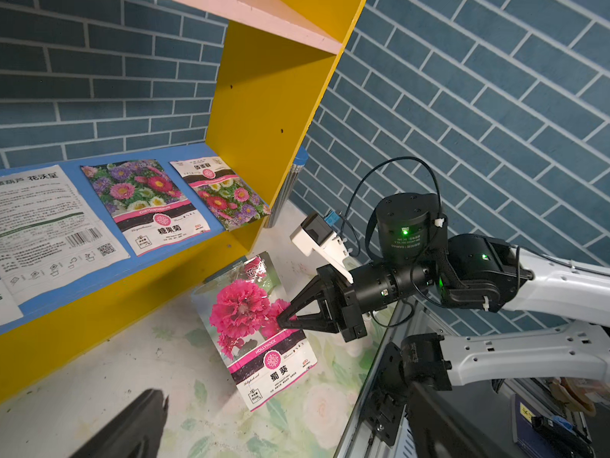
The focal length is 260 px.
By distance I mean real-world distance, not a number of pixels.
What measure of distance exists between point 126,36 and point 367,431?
81.5cm

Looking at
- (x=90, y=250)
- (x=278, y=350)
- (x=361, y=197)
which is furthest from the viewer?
(x=361, y=197)

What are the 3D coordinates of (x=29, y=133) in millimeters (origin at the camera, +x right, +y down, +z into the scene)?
(-499, -163, 436)

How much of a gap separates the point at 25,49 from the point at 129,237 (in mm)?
342

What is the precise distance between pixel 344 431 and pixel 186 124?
781mm

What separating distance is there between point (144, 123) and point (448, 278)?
698 millimetres

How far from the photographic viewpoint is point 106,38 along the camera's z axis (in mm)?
457

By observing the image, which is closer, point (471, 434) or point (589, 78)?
point (471, 434)

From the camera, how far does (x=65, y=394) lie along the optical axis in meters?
0.292

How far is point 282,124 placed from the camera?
438 millimetres

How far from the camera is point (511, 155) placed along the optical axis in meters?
0.574

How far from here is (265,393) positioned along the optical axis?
0.346 m

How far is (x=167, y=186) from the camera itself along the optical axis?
0.410 metres

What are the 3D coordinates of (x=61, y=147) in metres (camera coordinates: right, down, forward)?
(-0.493, -0.154, 0.491)

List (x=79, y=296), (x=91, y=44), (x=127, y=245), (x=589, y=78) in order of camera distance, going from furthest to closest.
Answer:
1. (x=589, y=78)
2. (x=91, y=44)
3. (x=127, y=245)
4. (x=79, y=296)

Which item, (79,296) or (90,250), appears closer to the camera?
(79,296)

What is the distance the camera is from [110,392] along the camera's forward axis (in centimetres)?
31.5

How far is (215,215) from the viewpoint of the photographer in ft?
1.372

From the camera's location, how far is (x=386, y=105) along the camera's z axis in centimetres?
65.4

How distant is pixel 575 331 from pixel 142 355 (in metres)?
0.618

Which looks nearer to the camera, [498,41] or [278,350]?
[278,350]

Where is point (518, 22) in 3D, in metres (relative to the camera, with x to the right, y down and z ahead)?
(0.374, -0.341, 0.511)

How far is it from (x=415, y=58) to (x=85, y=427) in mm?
827
